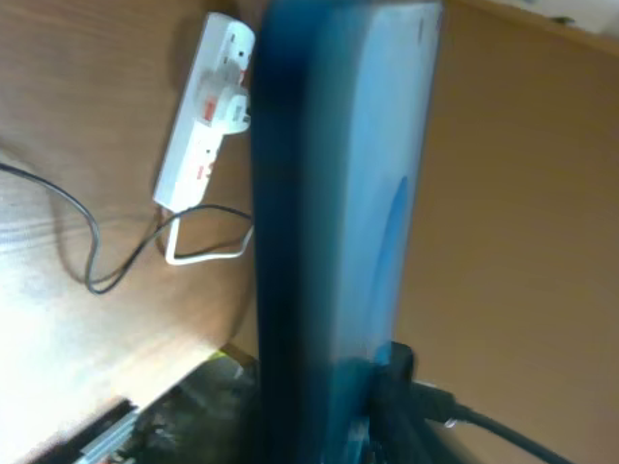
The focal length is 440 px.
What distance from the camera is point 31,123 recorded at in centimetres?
31.6

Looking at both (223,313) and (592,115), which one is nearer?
(592,115)

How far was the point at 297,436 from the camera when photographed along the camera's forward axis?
7.6cm

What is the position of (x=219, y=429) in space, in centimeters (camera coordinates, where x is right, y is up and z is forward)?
(-1.3, -2.9, 6.4)

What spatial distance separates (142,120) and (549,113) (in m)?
0.587

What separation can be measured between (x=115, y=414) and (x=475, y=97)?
0.733 m

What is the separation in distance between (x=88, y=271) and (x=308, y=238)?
0.438m

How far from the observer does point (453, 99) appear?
711 mm

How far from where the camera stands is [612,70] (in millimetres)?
620

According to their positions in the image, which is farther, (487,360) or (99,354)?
(487,360)

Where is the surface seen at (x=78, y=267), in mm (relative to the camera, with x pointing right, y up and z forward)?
(-221, -34, 427)

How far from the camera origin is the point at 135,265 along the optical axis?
50.9 cm

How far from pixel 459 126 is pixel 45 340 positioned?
25.26 inches

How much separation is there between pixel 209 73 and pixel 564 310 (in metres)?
0.648

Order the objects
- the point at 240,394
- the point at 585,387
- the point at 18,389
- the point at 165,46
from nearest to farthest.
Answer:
1. the point at 240,394
2. the point at 165,46
3. the point at 18,389
4. the point at 585,387

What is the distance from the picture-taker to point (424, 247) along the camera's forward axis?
76.6cm

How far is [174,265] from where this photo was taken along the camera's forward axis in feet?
1.940

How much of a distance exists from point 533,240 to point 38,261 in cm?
67.5

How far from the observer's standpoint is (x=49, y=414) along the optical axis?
49.8 centimetres

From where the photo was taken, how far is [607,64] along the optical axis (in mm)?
620

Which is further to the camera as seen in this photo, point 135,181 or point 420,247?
point 420,247

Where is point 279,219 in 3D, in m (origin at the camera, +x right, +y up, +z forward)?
(-0.004, 0.002, 0.066)

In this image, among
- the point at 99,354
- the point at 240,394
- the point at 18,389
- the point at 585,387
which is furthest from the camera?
the point at 585,387
